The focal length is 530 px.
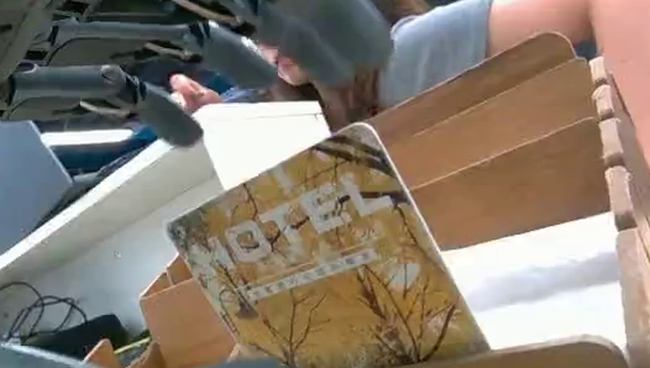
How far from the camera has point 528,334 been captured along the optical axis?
0.373 feet

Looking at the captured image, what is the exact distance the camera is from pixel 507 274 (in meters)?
0.13

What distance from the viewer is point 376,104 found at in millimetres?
687

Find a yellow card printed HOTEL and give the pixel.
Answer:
(331, 264)

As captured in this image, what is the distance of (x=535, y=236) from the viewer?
0.481ft
